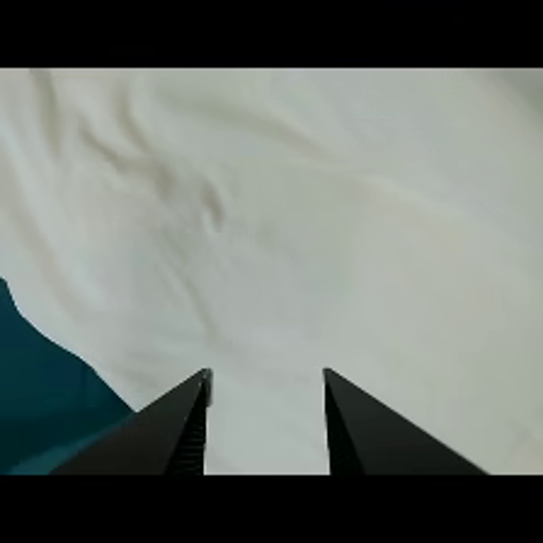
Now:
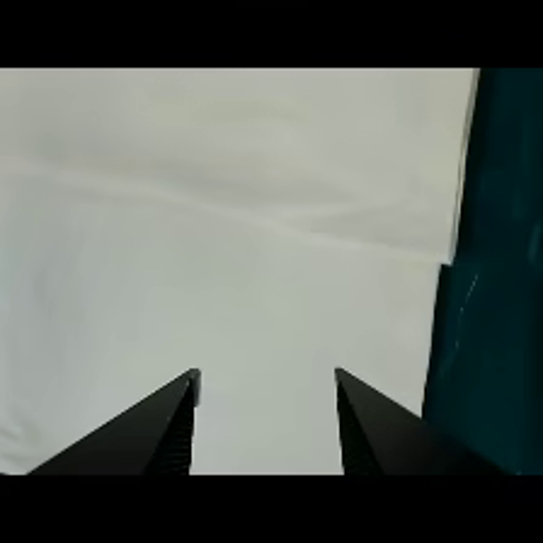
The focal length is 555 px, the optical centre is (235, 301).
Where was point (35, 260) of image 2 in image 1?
[231, 301]
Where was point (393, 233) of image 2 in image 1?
out of view
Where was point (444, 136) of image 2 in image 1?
out of view
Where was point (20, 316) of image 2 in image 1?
[199, 358]
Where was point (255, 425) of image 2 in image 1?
out of view
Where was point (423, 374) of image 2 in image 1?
out of view
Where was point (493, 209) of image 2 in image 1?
out of view
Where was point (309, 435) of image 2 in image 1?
out of view
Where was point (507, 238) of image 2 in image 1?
out of view
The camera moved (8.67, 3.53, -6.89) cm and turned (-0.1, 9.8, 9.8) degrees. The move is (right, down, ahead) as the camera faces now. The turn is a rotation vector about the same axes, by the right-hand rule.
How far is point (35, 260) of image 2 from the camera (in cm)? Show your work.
Match in image 1: (231, 301)
Lens distortion: small
With the camera's turn undone = (231, 301) rotated by (0.1, -9.8, -9.8) degrees = (135, 309)
Parallax in x = 135 − 35 = 100 px
Pixels from centre = 135 − 235 = -100 px
Depth = (focal length × move right − pixels from centre × move ahead) / parallax = (555 × 8.67 − (-100) × (-6.89)) / 100 = (4811.85 − 689) / 100 = 4122.85 / 100 = 41.2 cm
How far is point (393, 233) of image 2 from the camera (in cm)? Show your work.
Match in image 1: out of view, so can't triangulate
Depth ≈ 31.2 cm
